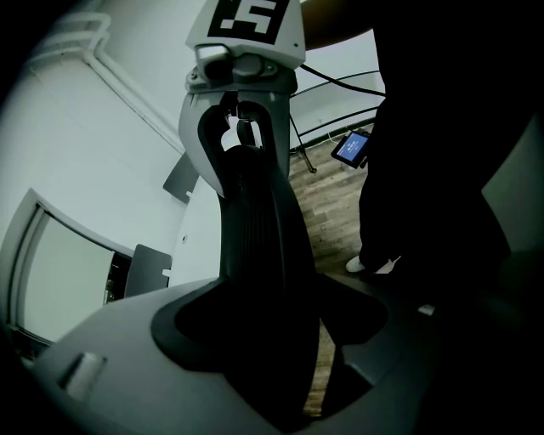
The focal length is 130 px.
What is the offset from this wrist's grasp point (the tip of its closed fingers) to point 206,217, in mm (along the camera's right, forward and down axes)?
(-420, 645, -32)

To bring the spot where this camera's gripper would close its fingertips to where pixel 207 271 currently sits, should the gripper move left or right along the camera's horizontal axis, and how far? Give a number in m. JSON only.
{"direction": "left", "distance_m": 0.309}

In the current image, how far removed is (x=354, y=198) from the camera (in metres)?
1.159

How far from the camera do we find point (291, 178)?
64.99 inches

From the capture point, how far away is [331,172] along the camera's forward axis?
1428mm

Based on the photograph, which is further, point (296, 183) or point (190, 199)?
point (296, 183)

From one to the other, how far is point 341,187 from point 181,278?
62.76 inches

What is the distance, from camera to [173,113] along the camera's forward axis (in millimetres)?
1020

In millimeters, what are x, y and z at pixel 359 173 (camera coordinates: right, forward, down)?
(1001, 1242, -463)

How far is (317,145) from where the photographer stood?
1.738 meters

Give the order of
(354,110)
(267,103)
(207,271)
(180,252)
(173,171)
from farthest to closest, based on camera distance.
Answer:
1. (354,110)
2. (173,171)
3. (180,252)
4. (207,271)
5. (267,103)

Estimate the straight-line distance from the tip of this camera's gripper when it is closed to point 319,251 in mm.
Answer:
1131

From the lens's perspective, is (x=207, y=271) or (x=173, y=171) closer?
(x=207, y=271)

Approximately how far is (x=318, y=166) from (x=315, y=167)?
3.5 cm

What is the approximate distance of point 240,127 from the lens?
25.48 inches

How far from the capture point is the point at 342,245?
1.041 m

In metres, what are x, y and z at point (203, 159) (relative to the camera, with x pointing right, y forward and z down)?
(-0.065, 0.109, -0.053)

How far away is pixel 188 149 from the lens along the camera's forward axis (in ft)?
0.341

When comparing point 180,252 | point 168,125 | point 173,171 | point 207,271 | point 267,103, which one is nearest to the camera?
point 267,103

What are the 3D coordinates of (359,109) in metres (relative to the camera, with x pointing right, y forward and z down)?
(1.252, 1.278, -1.495)

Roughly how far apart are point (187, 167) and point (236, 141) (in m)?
0.556

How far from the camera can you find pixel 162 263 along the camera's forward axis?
2.092ft

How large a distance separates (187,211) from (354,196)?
5.132 feet

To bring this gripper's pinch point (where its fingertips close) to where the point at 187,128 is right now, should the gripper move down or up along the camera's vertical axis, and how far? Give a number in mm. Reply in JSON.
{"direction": "up", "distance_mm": 135}

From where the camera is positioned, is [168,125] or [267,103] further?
[168,125]

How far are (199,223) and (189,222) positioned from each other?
141 mm

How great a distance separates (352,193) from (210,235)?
1337 millimetres
